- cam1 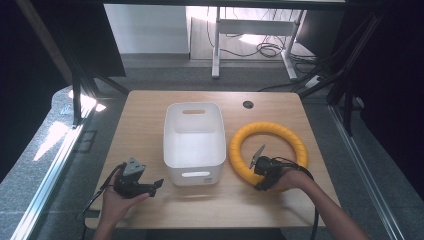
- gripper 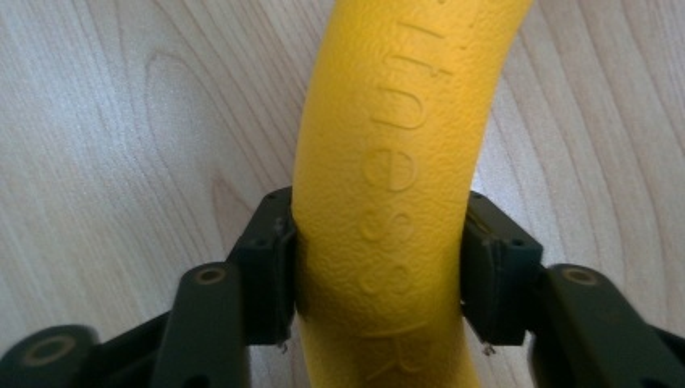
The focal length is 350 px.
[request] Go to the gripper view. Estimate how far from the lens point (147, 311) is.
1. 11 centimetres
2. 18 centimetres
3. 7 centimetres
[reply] 1
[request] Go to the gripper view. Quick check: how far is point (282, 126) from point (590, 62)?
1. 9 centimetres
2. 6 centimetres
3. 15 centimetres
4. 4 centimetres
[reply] 1
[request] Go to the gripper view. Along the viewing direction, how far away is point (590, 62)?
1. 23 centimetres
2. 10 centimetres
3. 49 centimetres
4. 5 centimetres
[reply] 2
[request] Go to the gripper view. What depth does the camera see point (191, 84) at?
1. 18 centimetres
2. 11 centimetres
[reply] 2
